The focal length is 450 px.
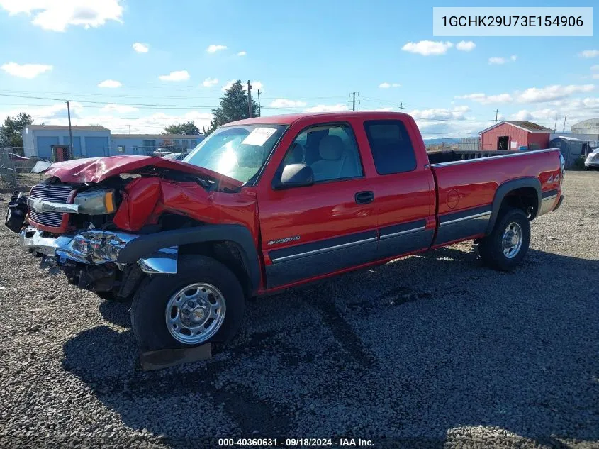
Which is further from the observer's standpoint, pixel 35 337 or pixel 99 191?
pixel 35 337

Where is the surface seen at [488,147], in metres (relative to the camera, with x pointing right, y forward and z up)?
(17.06, 40.75, 6.90)

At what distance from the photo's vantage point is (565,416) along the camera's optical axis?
111 inches

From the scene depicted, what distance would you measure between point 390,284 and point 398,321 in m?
1.12

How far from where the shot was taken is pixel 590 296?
4.92 m

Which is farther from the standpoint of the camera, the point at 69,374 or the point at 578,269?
the point at 578,269

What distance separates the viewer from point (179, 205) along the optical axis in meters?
3.37

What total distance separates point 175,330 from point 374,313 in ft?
6.43

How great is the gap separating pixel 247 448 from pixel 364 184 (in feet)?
8.43

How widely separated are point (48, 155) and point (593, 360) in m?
56.8

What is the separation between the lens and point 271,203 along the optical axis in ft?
12.3

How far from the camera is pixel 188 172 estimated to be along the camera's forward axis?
3.56m

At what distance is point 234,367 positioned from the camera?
346 cm

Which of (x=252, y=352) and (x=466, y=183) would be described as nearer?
(x=252, y=352)

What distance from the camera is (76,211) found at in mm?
3322

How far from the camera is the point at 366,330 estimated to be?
4090 millimetres

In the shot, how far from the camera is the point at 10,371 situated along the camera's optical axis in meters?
3.39

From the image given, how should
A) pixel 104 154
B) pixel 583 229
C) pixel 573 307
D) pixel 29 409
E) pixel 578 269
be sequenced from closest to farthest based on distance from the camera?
pixel 29 409 → pixel 573 307 → pixel 578 269 → pixel 583 229 → pixel 104 154

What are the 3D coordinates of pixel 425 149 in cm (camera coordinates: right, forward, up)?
(139, 498, 83)

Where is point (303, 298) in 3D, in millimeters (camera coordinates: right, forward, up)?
(46, 4883, -804)

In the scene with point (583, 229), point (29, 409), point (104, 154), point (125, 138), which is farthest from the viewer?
point (125, 138)

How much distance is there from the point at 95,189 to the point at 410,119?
131 inches

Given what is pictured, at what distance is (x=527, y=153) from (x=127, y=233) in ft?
16.8
